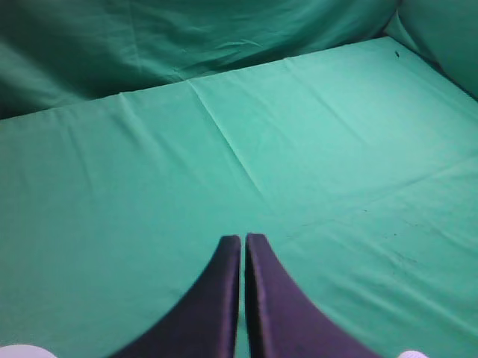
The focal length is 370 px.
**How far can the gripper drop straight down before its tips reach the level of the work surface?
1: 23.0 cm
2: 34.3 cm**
2

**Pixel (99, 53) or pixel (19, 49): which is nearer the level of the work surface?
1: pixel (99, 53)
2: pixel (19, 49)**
1

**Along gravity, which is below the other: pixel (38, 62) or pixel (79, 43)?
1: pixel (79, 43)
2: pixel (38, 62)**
2

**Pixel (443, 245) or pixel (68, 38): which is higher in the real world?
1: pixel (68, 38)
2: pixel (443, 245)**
1

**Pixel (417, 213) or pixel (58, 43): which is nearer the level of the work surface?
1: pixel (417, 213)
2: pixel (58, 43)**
1

